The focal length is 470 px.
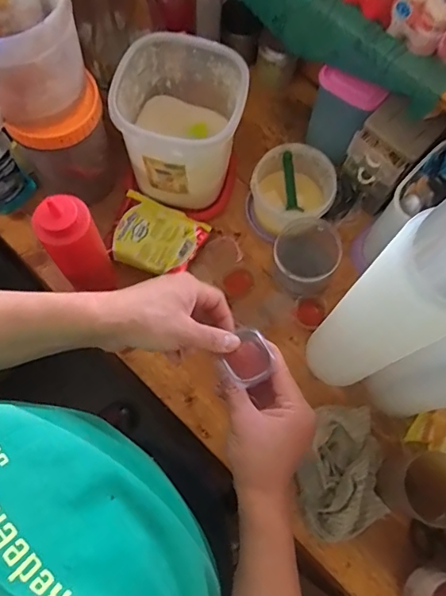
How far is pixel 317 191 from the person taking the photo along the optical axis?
28.38 inches

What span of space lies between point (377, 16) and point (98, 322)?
0.512m

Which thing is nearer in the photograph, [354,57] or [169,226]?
[354,57]

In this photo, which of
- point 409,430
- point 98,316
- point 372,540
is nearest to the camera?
point 98,316

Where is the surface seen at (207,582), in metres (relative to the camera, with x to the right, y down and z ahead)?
(-0.011, 0.205, 0.336)

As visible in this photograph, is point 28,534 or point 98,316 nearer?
point 28,534

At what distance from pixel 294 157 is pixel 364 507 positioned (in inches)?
19.12

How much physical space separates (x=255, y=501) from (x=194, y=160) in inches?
16.56

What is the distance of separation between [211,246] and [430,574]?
0.503 meters

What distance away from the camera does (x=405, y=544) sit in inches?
23.36

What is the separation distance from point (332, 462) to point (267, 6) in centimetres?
63.2

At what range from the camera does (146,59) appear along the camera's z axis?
2.041ft

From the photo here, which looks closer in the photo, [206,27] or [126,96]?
[126,96]

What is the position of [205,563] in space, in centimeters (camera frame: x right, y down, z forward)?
(-1.3, 19.8, 34.8)

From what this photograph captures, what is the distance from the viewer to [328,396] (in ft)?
2.180

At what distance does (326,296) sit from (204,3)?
0.475 meters

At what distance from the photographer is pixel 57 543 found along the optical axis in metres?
0.278

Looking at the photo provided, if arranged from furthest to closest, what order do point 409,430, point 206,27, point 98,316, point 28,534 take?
point 206,27
point 409,430
point 98,316
point 28,534

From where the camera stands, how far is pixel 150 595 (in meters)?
0.289

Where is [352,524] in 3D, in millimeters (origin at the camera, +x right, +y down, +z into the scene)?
(161, 281, 578)

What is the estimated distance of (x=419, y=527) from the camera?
0.589 m

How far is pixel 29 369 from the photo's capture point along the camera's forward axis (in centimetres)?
75.2

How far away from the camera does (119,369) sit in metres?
0.786
